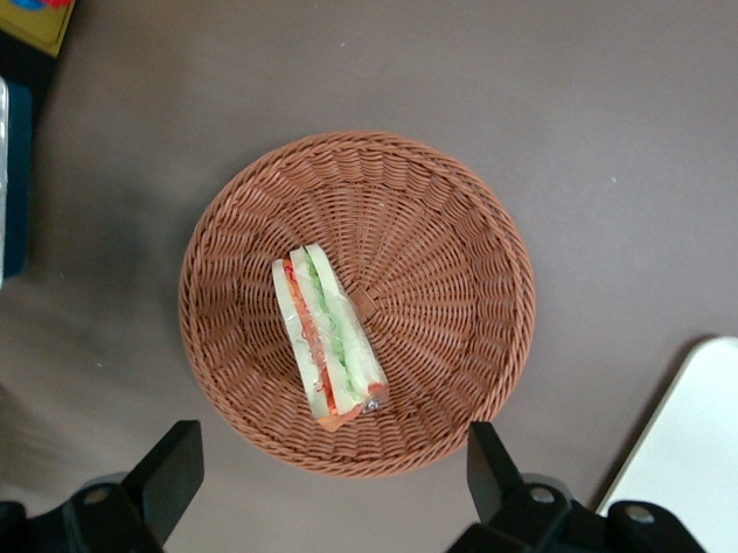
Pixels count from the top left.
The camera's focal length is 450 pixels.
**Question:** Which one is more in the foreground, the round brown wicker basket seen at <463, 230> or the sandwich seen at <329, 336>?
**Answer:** sandwich

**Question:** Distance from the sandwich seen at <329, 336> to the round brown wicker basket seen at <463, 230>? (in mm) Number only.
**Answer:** 149

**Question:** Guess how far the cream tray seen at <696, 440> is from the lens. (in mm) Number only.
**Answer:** 432

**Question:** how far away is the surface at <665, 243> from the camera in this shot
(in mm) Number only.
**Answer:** 409

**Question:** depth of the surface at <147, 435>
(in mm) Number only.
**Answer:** 452

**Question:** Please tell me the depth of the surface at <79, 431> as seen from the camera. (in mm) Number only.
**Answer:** 453

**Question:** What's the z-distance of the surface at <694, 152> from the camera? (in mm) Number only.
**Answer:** 396

